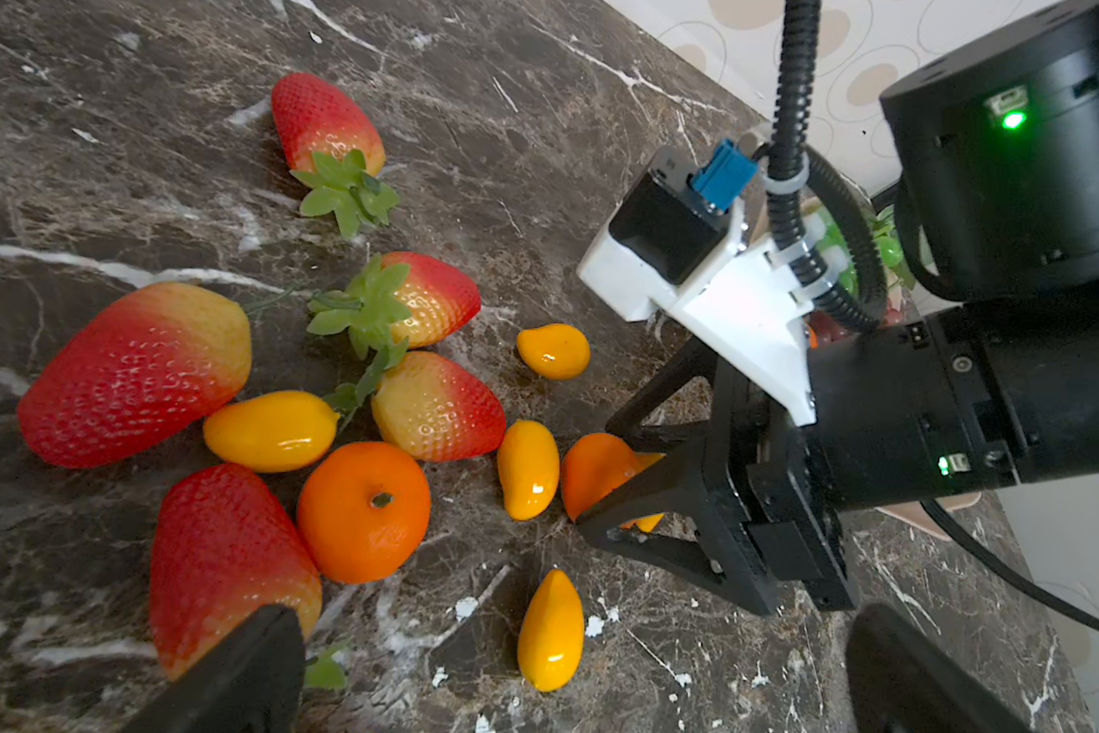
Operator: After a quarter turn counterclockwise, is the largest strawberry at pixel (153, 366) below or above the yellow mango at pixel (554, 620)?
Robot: below
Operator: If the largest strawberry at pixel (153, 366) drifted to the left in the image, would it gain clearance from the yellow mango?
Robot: yes
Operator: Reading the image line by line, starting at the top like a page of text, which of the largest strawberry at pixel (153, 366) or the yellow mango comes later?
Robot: the yellow mango
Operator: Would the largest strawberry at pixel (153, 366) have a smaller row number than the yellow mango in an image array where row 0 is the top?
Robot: yes
